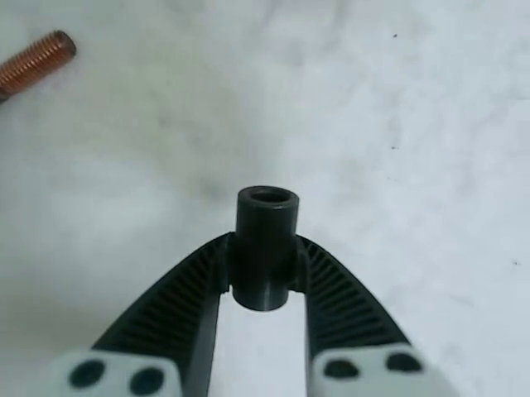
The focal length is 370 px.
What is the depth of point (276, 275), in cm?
11.9
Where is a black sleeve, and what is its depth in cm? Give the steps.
Location: (267, 217)
Edge pixels: (262, 186), (265, 311)
Apparent span = √((265 − 262)² + (311 − 186)²) = 125 px
Actual span ≈ 4.1 cm
Distance from the camera = focal length × actual span ÷ apparent span = 370 × 4.1 ÷ 125 = 12.1 cm
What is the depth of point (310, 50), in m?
0.132
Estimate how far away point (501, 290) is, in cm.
15.9
